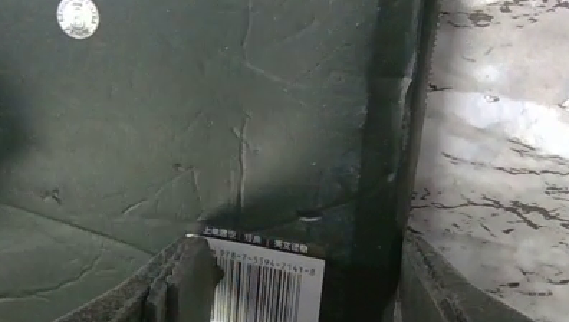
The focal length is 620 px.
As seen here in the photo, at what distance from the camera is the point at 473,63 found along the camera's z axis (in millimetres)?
141

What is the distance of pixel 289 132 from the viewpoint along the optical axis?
5.48 inches

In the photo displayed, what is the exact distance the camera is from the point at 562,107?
0.439ft

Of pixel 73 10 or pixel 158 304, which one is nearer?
pixel 158 304

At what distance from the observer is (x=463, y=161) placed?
14.5cm

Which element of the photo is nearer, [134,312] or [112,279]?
[134,312]

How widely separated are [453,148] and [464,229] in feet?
0.07

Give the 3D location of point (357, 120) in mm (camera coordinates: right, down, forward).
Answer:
(16, -9, 135)

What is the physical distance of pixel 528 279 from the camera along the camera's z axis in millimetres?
143

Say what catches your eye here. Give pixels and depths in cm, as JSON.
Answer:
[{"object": "white barcode label", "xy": [266, 318], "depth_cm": 15.1}, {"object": "black book", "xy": [115, 109], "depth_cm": 14.6}]

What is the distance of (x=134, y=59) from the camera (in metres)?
0.14

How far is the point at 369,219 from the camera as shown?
139mm

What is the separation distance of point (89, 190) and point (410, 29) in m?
0.08

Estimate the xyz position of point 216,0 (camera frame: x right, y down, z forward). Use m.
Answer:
(-0.014, -0.034, 0.136)

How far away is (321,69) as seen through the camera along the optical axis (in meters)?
0.14

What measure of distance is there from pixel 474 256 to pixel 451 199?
0.049 ft

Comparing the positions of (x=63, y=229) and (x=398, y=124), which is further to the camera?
(x=63, y=229)
